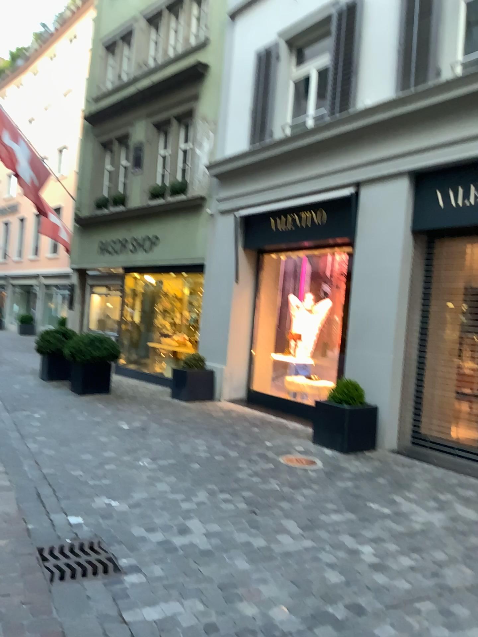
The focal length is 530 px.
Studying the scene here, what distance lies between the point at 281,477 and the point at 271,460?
0.48m

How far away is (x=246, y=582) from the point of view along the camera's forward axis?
2688mm

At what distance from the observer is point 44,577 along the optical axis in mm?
2625

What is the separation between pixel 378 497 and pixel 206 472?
1397 mm

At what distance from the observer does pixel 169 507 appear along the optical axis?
365cm

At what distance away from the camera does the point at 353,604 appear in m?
2.54

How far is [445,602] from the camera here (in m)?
2.63

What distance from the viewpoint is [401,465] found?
195 inches

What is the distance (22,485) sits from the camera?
12.9 ft

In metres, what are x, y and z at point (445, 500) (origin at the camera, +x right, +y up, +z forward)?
(1.61, -1.46, 4.11)

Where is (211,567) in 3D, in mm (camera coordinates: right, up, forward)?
(-141, -1367, 2832)

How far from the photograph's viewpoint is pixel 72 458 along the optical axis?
4.68 m

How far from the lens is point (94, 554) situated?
2.90 m

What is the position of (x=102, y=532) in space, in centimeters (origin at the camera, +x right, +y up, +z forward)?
(-82, -133, 319)
